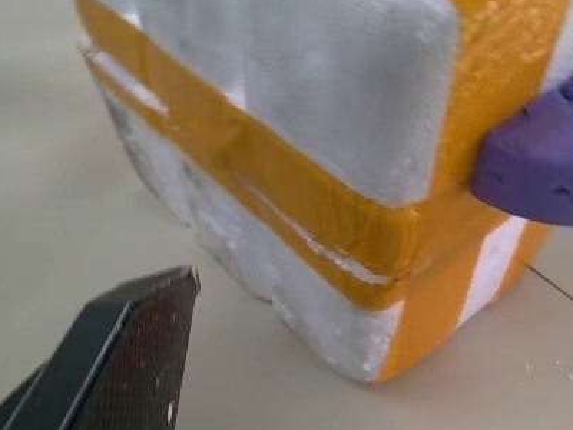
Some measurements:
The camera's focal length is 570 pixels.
**Along the viewing direction, how far away is the spot at pixel (327, 242)? Round it.**
I'd estimate 21 cm.

**Who's farther from the camera here, the spot at pixel (143, 285) or the spot at pixel (185, 181)?**
The spot at pixel (185, 181) is the more distant one.

**What is the distance between the camera and the spot at pixel (367, 273)? Round it.**
Roughly 20 cm.

**Which one is farther, camera-wise: the spot at pixel (245, 192) or the spot at pixel (125, 370)?**
the spot at pixel (245, 192)

